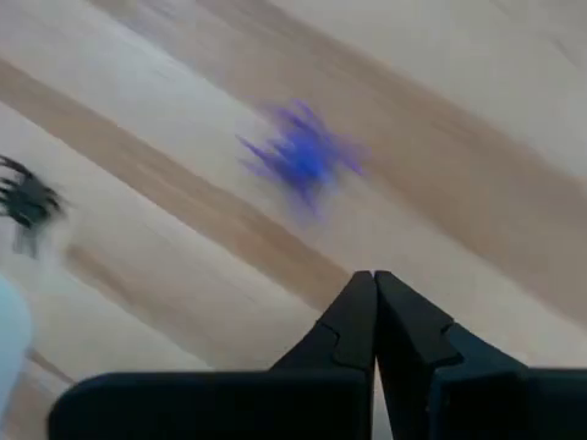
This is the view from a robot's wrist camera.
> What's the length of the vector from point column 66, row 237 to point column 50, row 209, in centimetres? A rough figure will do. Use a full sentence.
The Euclidean distance from point column 66, row 237 to point column 50, row 209 measures 1 centimetre.
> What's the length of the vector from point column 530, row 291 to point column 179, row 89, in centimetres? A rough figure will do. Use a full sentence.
The Euclidean distance from point column 530, row 291 to point column 179, row 89 measures 12 centimetres.
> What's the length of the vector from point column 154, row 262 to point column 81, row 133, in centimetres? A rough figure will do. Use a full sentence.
The Euclidean distance from point column 154, row 262 to point column 81, row 133 measures 5 centimetres.
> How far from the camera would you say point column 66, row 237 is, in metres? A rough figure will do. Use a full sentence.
Relative to the camera, point column 66, row 237 sits at a depth of 0.15 metres.
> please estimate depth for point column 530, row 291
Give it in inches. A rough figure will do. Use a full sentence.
The estimated depth of point column 530, row 291 from the camera is 4 inches.
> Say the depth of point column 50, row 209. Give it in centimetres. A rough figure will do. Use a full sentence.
The camera is separated from point column 50, row 209 by 15 centimetres.
